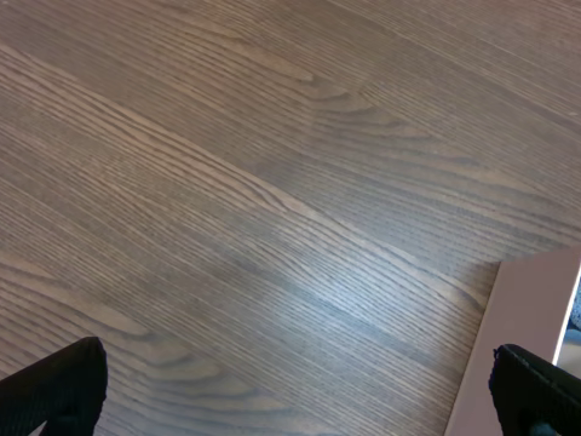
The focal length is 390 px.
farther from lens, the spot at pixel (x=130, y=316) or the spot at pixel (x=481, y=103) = The spot at pixel (x=481, y=103).
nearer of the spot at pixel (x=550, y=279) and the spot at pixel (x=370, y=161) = The spot at pixel (x=550, y=279).
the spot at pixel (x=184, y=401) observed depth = 32.0 centimetres.
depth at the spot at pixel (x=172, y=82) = 38.5 centimetres.
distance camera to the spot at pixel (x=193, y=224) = 35.4 centimetres.
